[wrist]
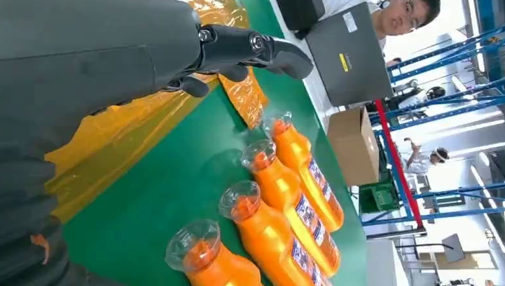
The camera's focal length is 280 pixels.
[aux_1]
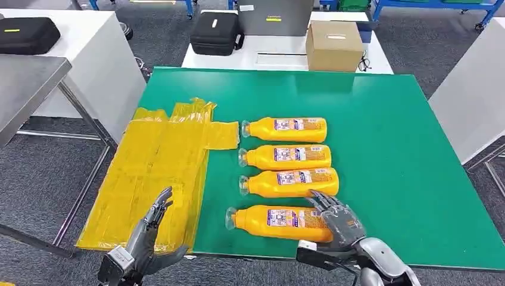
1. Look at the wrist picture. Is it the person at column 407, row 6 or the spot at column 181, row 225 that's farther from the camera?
person at column 407, row 6
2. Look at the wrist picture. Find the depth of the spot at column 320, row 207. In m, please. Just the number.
0.532
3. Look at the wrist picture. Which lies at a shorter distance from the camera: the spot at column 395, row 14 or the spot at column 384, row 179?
spot at column 395, row 14
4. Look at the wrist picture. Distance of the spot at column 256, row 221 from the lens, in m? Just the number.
0.340
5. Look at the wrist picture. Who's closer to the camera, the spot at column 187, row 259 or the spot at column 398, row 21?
spot at column 187, row 259
